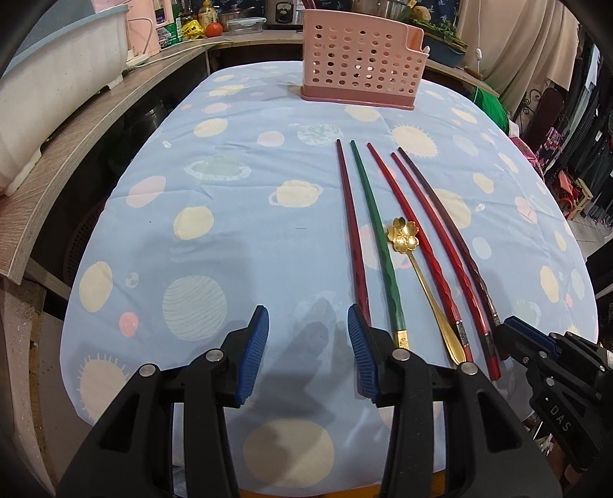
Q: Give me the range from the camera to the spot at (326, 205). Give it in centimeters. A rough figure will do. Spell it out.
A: nineteen centimetres
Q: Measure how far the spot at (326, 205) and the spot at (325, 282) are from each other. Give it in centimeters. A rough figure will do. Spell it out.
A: seven centimetres
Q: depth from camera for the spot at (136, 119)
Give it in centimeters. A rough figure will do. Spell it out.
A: forty-one centimetres
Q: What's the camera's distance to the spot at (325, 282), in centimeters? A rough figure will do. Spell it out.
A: sixteen centimetres
